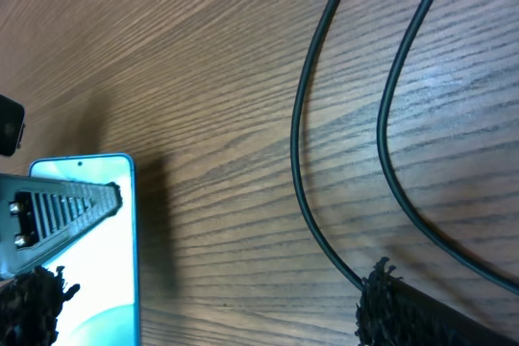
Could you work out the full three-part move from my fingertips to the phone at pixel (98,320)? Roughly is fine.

8 centimetres to the left, 10 centimetres down and 7 centimetres forward to reach the phone at pixel (98,320).

